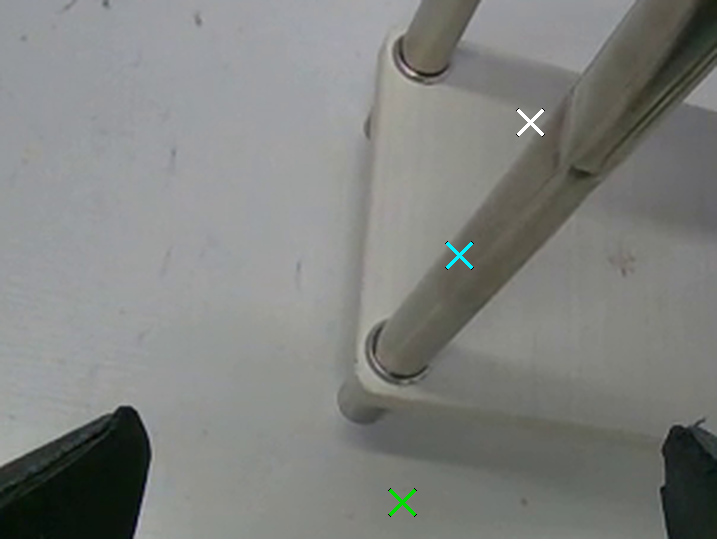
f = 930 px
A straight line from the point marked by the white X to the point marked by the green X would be 20.0 cm long.
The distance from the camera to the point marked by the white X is 47.3 cm.
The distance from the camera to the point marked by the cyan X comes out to 31.5 cm.
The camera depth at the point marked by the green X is 43.9 cm.
